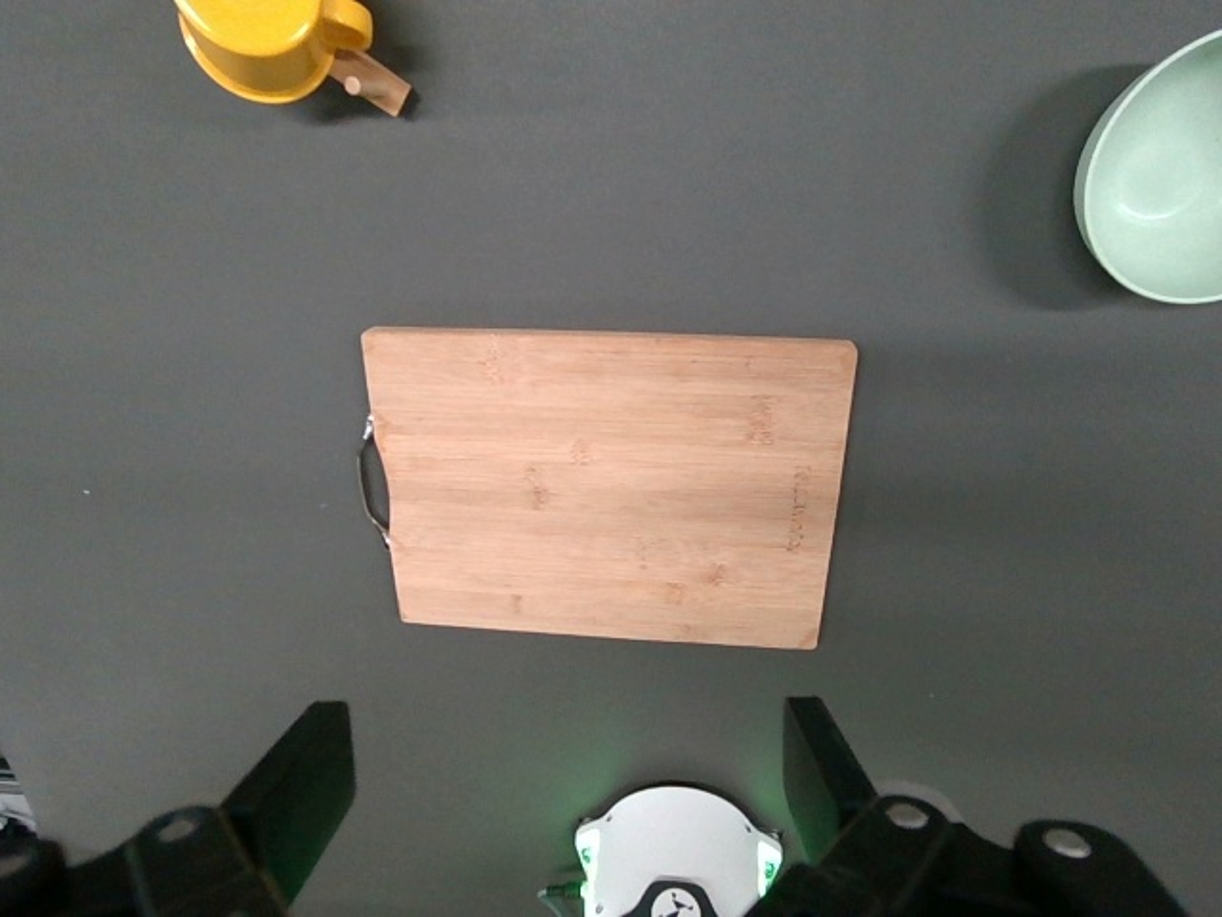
Prompt: Width across the wooden cutting board, please. (Unit: centimeters)
Response: 32.3

Prompt: Where along the depth axis is the yellow cup, counting from the camera? (Unit: centimeters)
Response: 35.7

